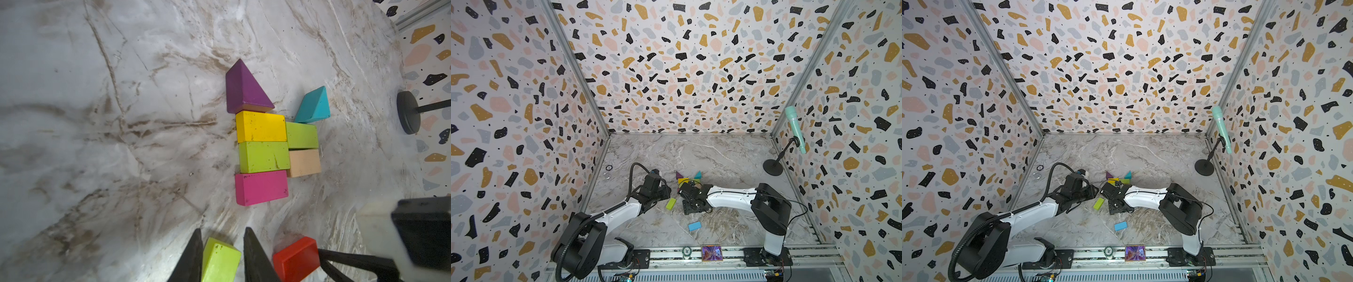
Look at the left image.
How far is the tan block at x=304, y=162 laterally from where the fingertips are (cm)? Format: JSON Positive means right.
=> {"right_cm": 10.1}
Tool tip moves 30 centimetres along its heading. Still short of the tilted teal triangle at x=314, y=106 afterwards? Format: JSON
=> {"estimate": false}
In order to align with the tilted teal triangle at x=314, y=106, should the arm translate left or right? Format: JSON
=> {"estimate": "right"}
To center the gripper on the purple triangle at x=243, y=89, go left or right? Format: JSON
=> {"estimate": "right"}
